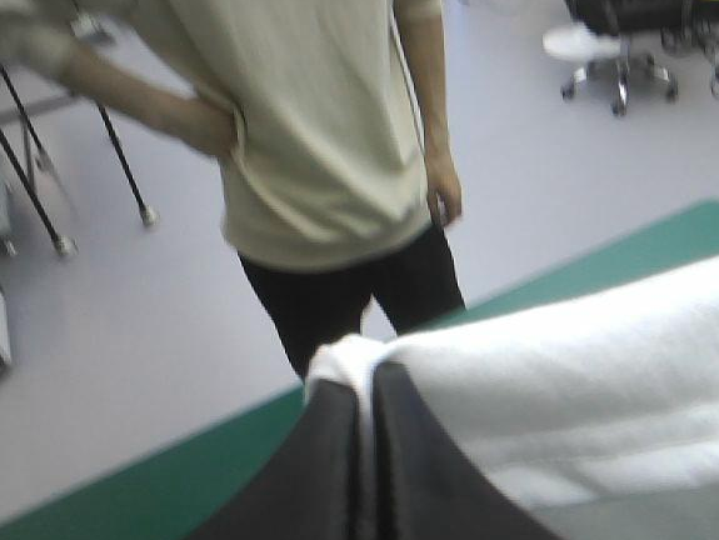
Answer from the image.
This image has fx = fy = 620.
Depth-wise, of the T-shirt at (595, 375) and pixel (73, 41), the nearer is the T-shirt at (595, 375).
Of the two, pixel (184, 379) and pixel (583, 128), the one nearest the camera is pixel (184, 379).
The image puts pixel (228, 459) at a depth of seventy-two centimetres.
The distance from the camera to pixel (74, 171) is three hundred thirty-nine centimetres.
The distance from the camera to pixel (30, 254) is two hundred eighty-five centimetres.
The depth at pixel (533, 86) is three hundred two centimetres.
The 3D distance between pixel (533, 86) and the T-shirt at (595, 375) comes to three hundred fourteen centimetres.
